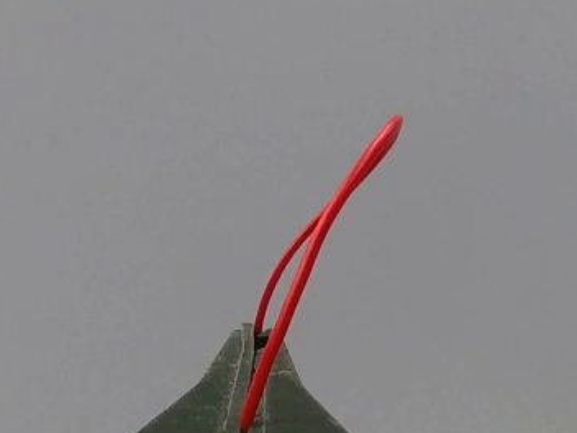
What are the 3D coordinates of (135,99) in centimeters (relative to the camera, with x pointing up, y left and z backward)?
(8.1, 10.6, -45.1)

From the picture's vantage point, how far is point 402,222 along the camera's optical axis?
55.4 centimetres

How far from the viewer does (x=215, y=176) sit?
483mm

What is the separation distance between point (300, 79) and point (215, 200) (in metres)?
0.111

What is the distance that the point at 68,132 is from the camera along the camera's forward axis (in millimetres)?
442

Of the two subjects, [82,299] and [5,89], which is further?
[82,299]

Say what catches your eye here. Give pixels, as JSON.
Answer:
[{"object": "red wire", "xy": [322, 233]}]

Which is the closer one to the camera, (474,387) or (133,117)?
(133,117)

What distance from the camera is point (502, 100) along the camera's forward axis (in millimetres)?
568

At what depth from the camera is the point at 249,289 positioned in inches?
19.99

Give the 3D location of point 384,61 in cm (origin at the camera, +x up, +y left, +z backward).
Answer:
(12.2, -7.6, -51.9)

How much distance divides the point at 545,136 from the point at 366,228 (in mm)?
193

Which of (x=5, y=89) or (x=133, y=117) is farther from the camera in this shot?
(x=133, y=117)

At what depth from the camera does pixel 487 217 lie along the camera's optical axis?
1.914 feet

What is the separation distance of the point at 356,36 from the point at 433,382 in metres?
0.318

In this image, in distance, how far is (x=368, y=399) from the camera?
574mm

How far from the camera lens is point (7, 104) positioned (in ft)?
1.394

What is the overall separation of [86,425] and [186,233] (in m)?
0.168
